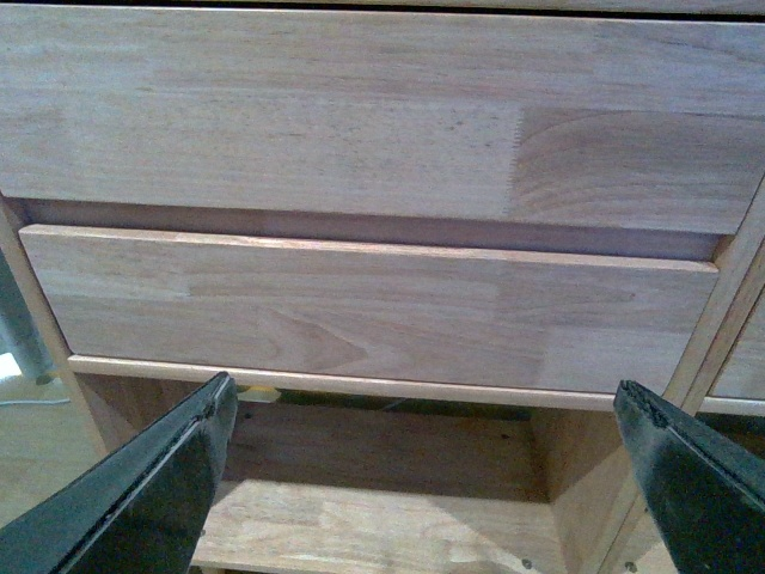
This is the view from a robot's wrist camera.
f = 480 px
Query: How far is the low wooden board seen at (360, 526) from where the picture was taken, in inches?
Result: 26.9 in.
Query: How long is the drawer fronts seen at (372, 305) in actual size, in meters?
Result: It's about 0.543 m long.
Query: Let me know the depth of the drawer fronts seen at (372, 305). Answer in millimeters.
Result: 390 mm or so.
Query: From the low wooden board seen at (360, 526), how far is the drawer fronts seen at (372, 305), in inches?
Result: Close to 17.3 in.
